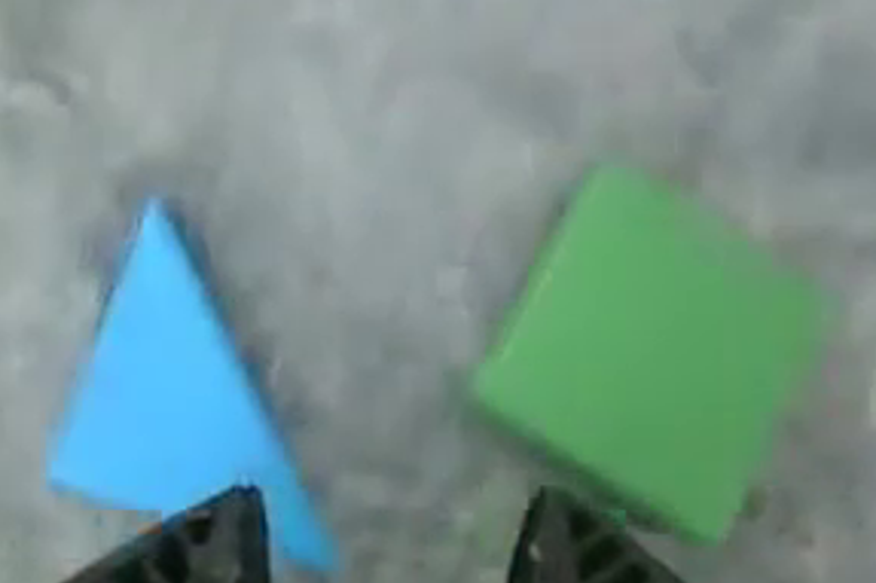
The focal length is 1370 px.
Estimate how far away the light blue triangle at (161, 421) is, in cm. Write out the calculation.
True size: about 2.5 cm
Edge pixels: (48, 476), (251, 378)
Size in pixels = sqrt((251 - 48)^2 + (476 - 378)^2) = 225 px
Depth = focal length * true size / size in pixels = 1370 * 2.5 / 225 = 15.2 cm
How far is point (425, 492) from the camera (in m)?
0.169
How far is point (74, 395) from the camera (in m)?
0.161
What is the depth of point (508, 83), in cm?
17.8
